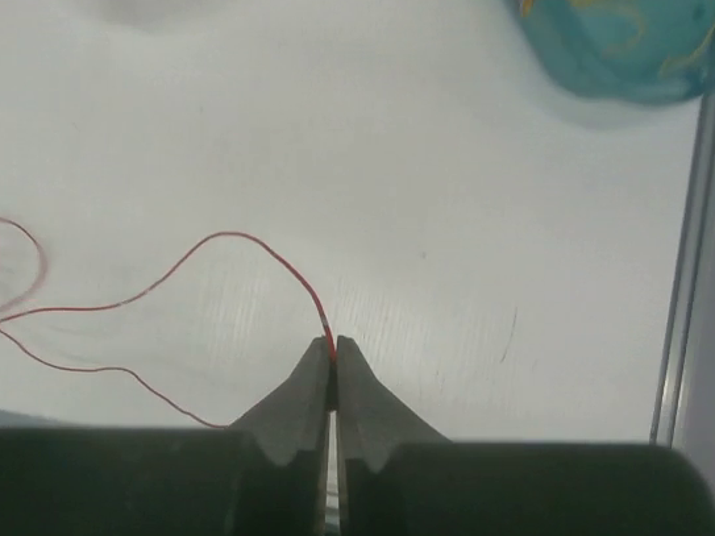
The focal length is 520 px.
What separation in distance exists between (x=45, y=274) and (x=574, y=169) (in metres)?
0.472

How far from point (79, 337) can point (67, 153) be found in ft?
0.509

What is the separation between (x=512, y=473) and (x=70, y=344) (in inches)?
17.62

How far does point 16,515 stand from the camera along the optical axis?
2.9cm

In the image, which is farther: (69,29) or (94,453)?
(69,29)

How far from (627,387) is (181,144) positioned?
458 millimetres

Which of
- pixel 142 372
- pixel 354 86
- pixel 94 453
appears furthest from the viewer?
pixel 354 86

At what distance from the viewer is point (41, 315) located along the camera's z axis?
402 mm

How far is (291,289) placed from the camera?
438 mm

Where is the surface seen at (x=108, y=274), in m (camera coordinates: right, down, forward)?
(-0.207, 0.005, 0.414)

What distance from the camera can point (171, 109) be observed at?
43.6 cm

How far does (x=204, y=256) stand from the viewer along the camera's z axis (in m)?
0.428

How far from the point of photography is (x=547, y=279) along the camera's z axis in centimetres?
46.9

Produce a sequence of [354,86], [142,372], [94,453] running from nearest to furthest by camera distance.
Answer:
1. [94,453]
2. [142,372]
3. [354,86]

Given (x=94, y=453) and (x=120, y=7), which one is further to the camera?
(x=120, y=7)

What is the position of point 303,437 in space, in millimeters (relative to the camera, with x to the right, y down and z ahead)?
(-8, 25, 75)

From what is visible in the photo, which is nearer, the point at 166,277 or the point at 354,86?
the point at 166,277

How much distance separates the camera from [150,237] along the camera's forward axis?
1.386ft

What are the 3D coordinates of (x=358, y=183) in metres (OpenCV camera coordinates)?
(0.001, -0.075, 0.451)

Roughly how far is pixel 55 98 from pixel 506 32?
15.89 inches

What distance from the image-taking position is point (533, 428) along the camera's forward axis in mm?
462

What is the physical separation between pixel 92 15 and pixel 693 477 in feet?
1.725

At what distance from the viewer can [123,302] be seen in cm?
41.4
